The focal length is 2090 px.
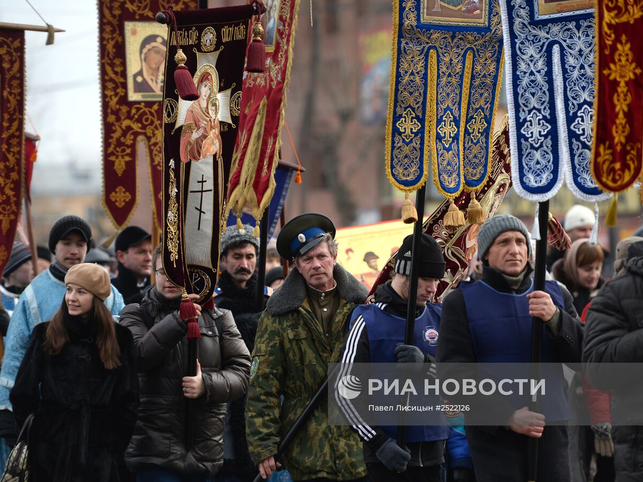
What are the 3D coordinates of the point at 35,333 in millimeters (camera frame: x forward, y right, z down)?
(12357, -1689, 550)

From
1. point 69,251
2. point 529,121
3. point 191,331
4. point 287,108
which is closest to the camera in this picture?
point 529,121

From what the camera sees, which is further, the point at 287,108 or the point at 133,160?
the point at 287,108

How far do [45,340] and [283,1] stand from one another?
3308 millimetres

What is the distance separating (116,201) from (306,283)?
510 centimetres

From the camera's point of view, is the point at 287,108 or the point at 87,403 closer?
the point at 87,403

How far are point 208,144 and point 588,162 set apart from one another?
3060 millimetres

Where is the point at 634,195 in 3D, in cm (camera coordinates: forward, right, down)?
(5257, 788, -115)

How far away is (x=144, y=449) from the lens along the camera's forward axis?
12456 mm

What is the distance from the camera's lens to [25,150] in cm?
1846

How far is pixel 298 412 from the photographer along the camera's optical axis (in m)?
11.5

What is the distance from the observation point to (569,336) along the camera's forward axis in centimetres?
1019

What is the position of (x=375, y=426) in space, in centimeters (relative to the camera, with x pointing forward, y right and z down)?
(1087, 28, 97)

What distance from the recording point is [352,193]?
55.0 meters

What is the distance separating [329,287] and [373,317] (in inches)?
25.3

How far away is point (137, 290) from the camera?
665 inches

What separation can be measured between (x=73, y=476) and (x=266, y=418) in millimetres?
1447

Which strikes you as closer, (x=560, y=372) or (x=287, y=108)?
(x=560, y=372)

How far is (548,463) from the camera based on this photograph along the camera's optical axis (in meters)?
10.2

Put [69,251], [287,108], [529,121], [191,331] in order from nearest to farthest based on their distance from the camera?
[529,121], [191,331], [69,251], [287,108]

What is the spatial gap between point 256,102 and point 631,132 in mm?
5558

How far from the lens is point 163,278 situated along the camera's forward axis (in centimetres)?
1296

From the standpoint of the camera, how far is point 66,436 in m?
12.1
